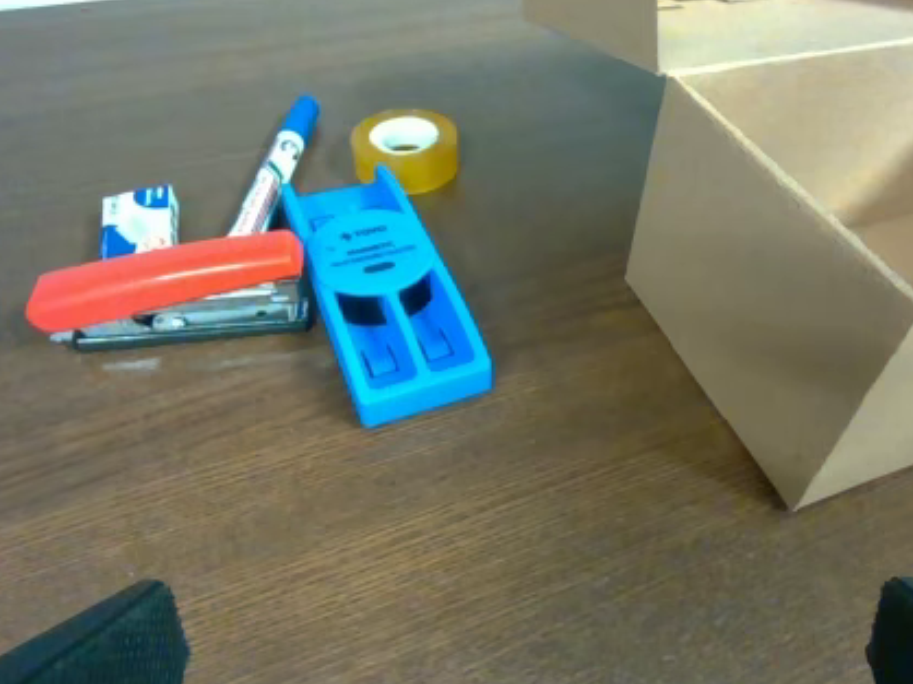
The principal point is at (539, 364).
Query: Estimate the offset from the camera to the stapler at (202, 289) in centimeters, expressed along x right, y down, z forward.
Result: (-12.9, -2.9, 27.2)
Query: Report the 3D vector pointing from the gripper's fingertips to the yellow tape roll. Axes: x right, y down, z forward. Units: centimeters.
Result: (-6.8, -15.5, 28.0)
